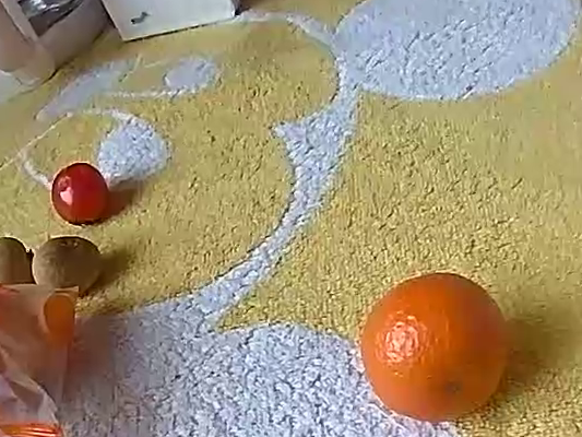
In reality, the small orange located at column 436, row 335 is 38 millimeters wide.
From where the picture was taken, the small orange located at column 436, row 335 is about 160 millimeters away.
